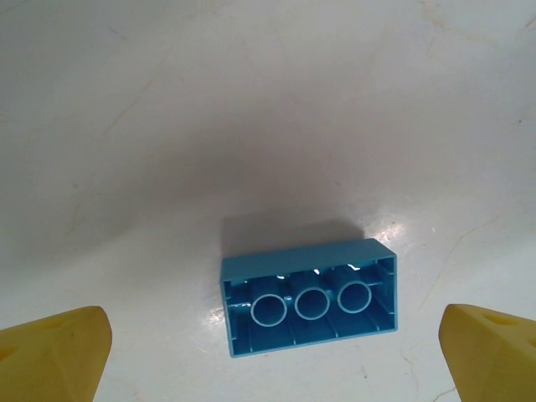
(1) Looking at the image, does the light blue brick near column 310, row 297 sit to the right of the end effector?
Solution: yes
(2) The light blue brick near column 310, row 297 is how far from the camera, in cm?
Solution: 12.3 cm
